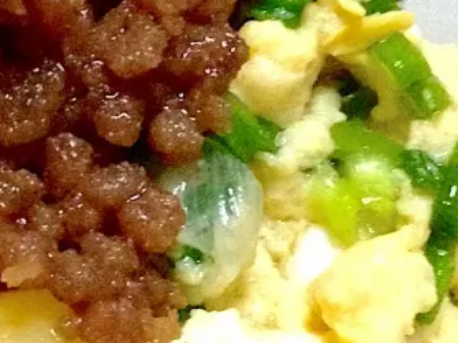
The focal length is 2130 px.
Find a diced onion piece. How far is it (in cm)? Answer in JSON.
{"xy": [213, 222], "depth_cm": 19.1}
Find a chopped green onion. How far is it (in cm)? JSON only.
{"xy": [455, 211], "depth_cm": 20.3}
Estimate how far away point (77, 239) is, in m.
0.18
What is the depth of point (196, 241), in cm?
19.0
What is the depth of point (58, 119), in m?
0.18
